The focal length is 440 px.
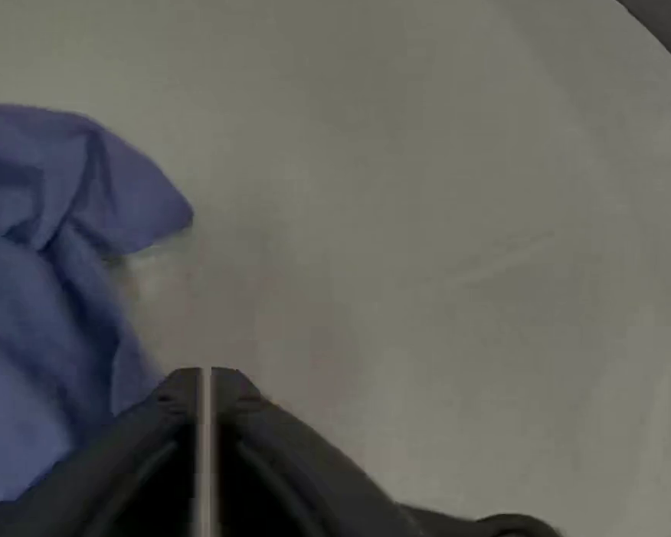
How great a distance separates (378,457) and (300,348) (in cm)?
5.4

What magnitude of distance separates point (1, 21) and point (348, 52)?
26.4 cm

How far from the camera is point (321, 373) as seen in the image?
0.171m

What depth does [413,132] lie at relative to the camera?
25.2 cm

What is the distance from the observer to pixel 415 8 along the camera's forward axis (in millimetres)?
343

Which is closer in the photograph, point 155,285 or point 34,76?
point 155,285

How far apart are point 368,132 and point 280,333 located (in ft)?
0.428

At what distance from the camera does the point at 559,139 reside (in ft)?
0.953

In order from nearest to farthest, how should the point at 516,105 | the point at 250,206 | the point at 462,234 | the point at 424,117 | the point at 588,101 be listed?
the point at 250,206, the point at 462,234, the point at 424,117, the point at 516,105, the point at 588,101

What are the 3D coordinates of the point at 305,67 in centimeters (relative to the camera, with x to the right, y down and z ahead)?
(-1.5, -12.8, 25.9)

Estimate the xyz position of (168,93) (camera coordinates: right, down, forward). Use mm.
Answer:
(-93, -99, 219)

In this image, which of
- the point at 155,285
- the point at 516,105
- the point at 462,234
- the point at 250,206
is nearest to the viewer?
the point at 155,285

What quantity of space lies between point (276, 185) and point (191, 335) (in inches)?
3.35

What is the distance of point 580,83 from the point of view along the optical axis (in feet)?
1.126

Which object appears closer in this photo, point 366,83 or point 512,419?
point 512,419

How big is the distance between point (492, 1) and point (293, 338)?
427 mm

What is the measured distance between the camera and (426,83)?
0.925 feet

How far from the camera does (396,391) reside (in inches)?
6.96

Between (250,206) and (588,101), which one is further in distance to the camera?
(588,101)

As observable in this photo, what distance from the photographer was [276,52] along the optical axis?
0.260 metres

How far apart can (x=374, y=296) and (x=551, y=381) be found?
0.329 ft

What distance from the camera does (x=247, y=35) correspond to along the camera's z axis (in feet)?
0.865

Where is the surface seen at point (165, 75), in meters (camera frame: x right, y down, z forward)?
(-0.098, -0.114, 0.225)
